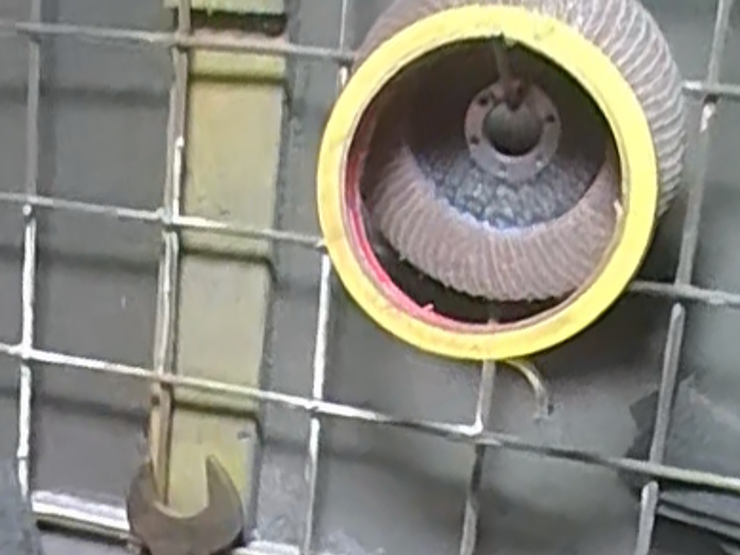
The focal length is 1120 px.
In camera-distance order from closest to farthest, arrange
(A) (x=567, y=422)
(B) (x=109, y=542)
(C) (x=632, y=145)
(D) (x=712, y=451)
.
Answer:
(C) (x=632, y=145) < (D) (x=712, y=451) < (A) (x=567, y=422) < (B) (x=109, y=542)

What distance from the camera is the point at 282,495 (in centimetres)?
37.8

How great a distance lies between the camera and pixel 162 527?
0.375 meters

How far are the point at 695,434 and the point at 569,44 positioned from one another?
0.120 m

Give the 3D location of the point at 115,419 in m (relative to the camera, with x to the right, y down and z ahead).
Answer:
(-0.091, 0.050, 0.397)

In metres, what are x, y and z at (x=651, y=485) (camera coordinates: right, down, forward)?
(0.083, 0.061, 0.325)

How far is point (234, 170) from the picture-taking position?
36.3cm

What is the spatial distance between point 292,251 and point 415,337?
0.084 meters

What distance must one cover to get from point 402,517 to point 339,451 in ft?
0.102

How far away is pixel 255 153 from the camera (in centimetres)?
35.8

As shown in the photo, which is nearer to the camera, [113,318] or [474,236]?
[474,236]

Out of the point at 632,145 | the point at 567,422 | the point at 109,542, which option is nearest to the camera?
the point at 632,145

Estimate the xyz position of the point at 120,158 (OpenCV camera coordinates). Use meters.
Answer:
(-0.093, -0.044, 0.423)

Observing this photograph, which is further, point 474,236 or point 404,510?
point 404,510

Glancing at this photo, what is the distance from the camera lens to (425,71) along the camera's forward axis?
1.009 ft

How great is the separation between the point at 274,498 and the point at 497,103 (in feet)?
0.507

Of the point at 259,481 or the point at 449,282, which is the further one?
the point at 259,481

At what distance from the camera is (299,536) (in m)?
0.376

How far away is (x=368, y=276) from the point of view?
0.301 m

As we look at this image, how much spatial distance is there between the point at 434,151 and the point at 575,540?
0.134 metres

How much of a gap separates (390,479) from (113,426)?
10.3cm

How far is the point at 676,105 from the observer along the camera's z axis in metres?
0.301

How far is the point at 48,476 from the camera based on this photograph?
1.322ft
